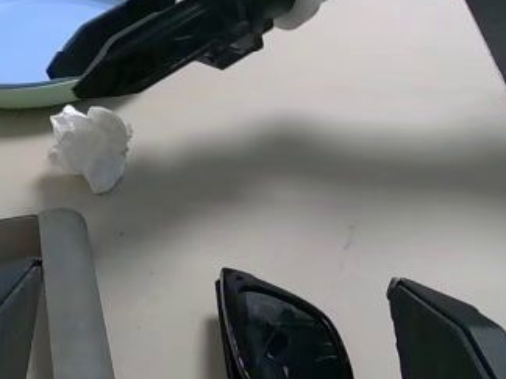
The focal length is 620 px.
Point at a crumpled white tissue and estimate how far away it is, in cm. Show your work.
Location: (92, 144)
Opposite edges: (50, 150), (128, 150)
Apparent span = 128 - 50 = 78 px
Actual span ~ 4.4 cm
Distance from the camera = focal length * actual span / apparent span = 620 * 4.4 / 78 = 35.0 cm
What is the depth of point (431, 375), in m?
0.105
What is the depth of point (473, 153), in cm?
35.3
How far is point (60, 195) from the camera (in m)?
0.343
